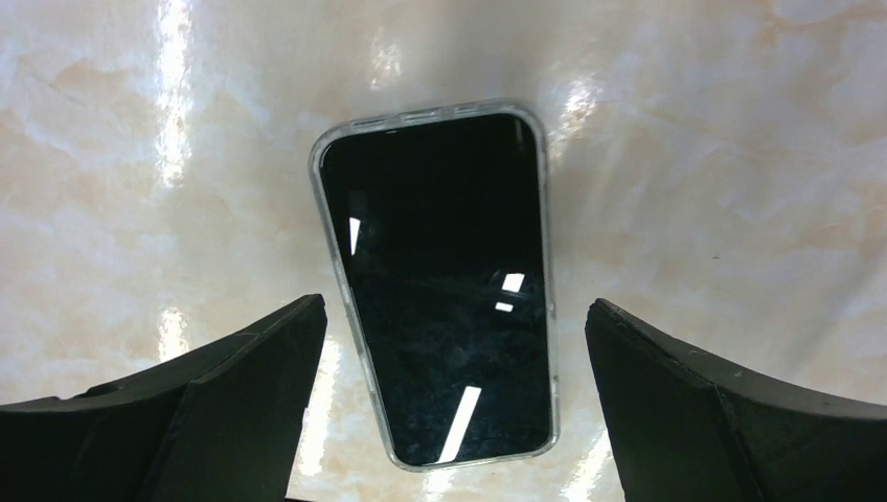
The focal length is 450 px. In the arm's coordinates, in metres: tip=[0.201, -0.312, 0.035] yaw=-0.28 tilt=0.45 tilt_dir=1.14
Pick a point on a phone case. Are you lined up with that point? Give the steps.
Phone case: at (399, 120)
Going straight down, the gripper lands at: (448, 288)
Offset right in the picture ≈ -0.015 m
Offset up in the picture ≈ 0.057 m
Picture right, in the arm's axes = (cos(yaw), sin(yaw)) = (cos(-0.28), sin(-0.28)) = (0.961, -0.276)
Picture up, in the arm's axes = (-sin(yaw), cos(yaw)) = (0.276, 0.961)
Move = offset right × picture right + offset up × picture up = -0.015 × (0.961, -0.276) + 0.057 × (0.276, 0.961) = (0.001, 0.059) m
Goal = tip + move = (0.201, -0.312) + (0.001, 0.059) = (0.202, -0.253) m
Length of the move = √(0.001² + 0.059²) = 0.059 m
Lined up (within 0.02 m)? 0.059 ≥ 0.02, so no
